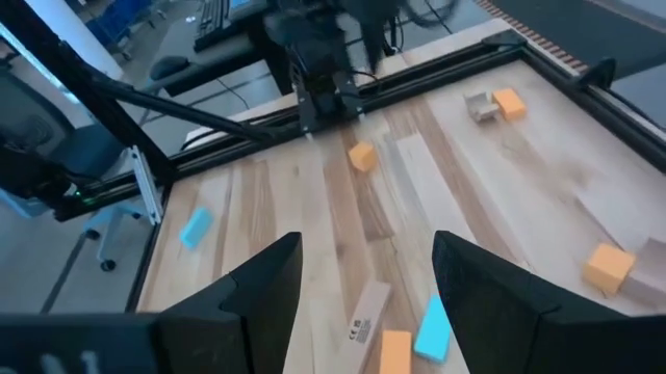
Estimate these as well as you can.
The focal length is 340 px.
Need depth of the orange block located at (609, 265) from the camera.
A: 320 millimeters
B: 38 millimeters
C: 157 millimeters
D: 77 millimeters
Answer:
A
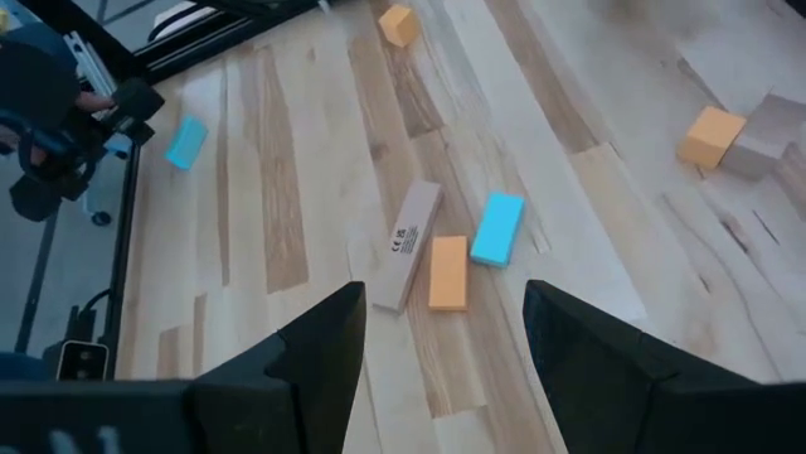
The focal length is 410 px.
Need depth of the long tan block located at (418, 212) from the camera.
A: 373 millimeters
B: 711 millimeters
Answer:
A
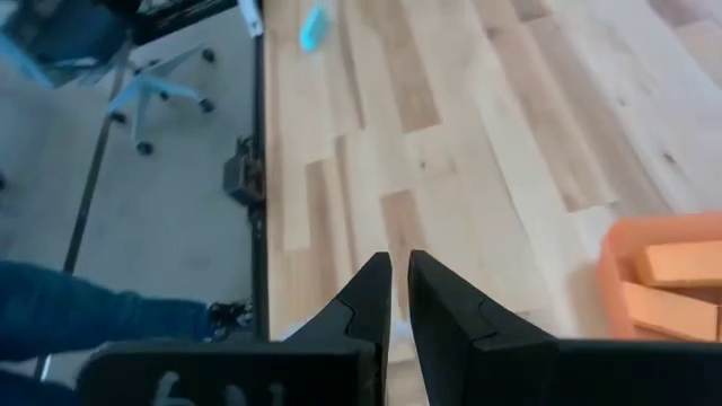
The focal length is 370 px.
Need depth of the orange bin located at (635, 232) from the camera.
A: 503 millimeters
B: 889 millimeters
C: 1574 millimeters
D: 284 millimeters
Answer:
D
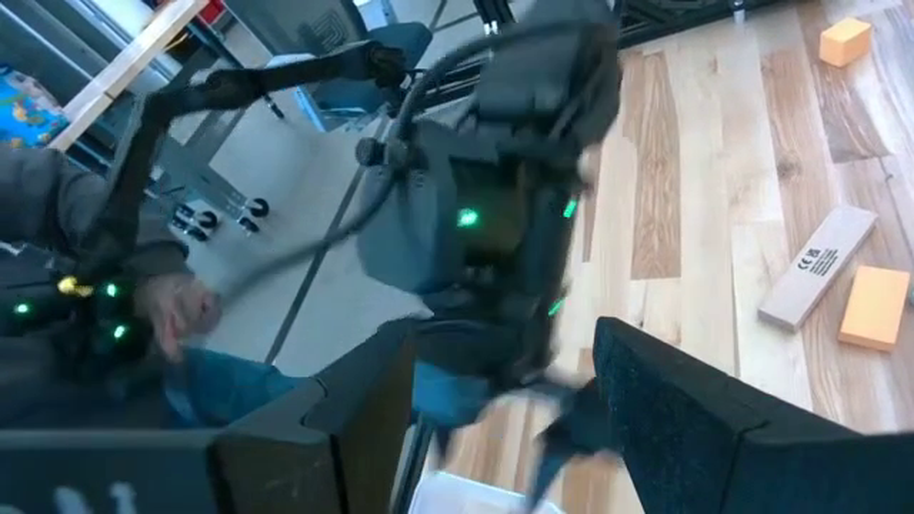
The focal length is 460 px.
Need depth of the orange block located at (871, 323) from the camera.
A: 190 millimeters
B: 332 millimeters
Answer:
B
